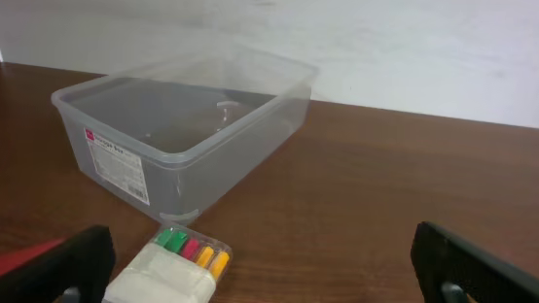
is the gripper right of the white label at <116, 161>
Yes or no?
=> yes
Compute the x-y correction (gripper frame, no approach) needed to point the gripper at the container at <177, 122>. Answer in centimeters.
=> left: 13.7 centimeters / down: 13.6 centimeters
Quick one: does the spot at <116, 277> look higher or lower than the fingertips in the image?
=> lower
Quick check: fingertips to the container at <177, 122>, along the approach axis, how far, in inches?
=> approx. 14.8 inches
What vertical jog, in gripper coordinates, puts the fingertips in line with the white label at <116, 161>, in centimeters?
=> down: 8.4 centimeters
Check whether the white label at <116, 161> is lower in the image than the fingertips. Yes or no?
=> no
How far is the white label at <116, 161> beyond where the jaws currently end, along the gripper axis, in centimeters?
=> approx. 17.9 centimeters
